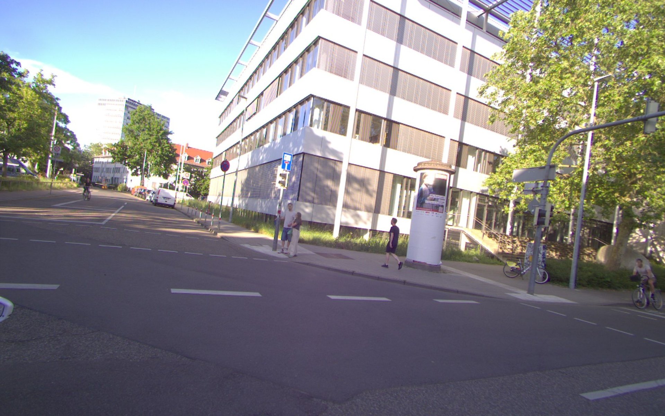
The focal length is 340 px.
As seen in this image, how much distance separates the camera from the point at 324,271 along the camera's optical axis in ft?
33.9

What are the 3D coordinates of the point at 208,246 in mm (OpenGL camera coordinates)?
(-4352, -984, -11866)

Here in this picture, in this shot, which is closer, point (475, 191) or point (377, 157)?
point (377, 157)

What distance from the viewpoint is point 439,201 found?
13.3 metres

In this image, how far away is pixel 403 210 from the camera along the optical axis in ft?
91.1

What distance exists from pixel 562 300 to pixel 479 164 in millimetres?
22491

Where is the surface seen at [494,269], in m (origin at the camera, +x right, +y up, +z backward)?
(8.27, -2.59, -17.66)

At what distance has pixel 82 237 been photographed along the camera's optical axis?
9451 millimetres

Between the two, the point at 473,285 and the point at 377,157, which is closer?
the point at 473,285

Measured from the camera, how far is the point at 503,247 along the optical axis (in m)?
23.3

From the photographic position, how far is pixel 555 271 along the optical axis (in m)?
15.4

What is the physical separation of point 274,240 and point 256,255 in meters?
4.94

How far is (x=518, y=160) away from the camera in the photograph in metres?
19.1

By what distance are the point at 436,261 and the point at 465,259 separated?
7.13 m

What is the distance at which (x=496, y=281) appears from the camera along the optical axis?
1348 cm

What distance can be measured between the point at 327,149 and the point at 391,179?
577cm

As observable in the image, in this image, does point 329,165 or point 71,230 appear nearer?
point 71,230

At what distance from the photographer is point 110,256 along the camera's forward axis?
7584mm

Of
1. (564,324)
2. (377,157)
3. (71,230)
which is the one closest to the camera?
(564,324)

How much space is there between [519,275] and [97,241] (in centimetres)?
1582

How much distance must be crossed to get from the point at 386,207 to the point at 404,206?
2663mm

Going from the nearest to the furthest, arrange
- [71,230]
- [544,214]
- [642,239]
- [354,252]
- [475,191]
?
[71,230], [544,214], [354,252], [475,191], [642,239]

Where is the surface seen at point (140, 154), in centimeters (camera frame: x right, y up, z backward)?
(-4310, 1343, -7597)
